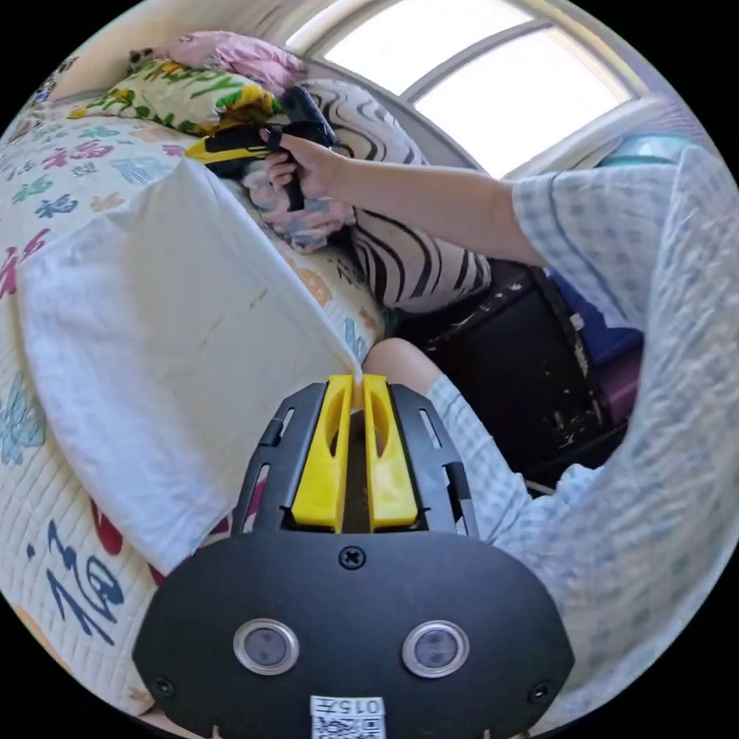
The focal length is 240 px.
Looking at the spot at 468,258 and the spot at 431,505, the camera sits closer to the spot at 431,505.
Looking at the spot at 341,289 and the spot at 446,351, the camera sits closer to the spot at 341,289.
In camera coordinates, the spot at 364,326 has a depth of 43.8 centimetres.
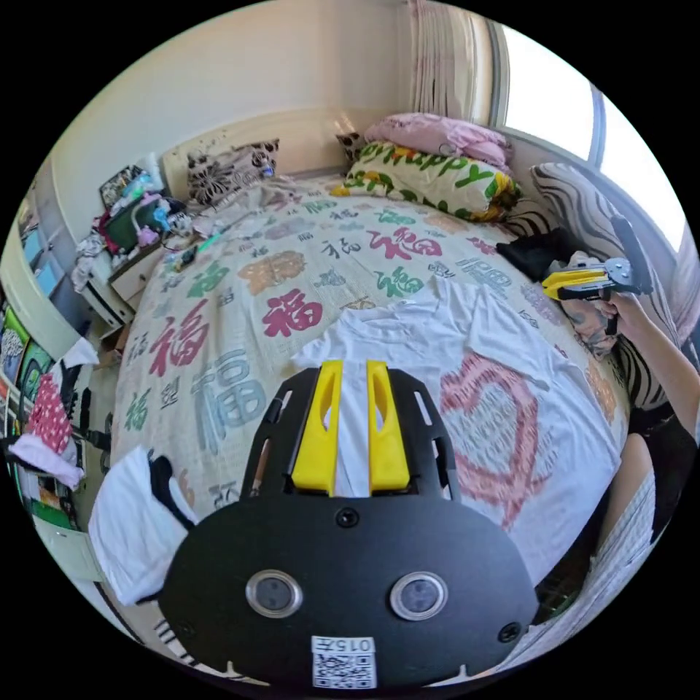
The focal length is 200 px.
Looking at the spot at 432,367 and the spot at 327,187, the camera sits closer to the spot at 432,367.
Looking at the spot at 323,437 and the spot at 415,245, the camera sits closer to the spot at 323,437.
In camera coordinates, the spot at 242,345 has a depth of 32.4 centimetres.
